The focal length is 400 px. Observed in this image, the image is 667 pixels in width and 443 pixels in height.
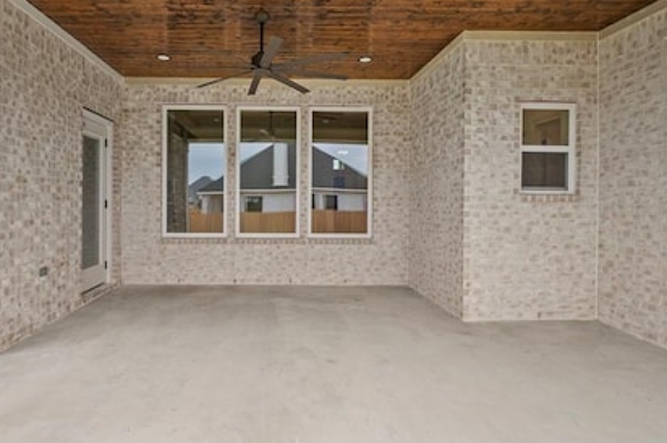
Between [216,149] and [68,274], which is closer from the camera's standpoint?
[68,274]

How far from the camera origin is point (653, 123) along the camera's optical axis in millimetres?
4411

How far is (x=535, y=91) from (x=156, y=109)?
533cm

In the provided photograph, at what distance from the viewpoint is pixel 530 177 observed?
5108 millimetres

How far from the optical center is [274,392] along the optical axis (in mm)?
2894

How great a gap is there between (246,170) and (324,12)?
3.05m

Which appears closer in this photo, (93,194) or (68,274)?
(68,274)

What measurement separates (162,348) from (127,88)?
14.6 ft

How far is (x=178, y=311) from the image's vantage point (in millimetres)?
4832

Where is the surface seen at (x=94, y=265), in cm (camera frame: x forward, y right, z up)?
(541, -342, -63)

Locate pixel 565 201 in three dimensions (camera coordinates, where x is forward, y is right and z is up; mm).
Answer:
(5080, 2644, 255)

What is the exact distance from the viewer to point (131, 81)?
598 centimetres

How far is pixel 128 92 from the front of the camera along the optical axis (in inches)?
237

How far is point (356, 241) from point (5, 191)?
15.5 feet

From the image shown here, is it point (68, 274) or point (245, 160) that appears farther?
point (245, 160)

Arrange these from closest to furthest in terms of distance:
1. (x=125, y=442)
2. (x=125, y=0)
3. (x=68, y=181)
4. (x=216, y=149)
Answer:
(x=125, y=442) < (x=125, y=0) < (x=68, y=181) < (x=216, y=149)

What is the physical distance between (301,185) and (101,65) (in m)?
3.44

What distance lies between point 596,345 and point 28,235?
565cm

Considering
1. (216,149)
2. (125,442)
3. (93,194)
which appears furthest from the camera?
(216,149)

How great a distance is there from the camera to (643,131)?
4519 millimetres

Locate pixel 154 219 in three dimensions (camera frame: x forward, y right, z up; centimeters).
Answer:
(622, -292, 4)

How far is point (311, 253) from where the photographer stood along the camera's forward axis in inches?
258

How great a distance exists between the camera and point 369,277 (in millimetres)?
6646
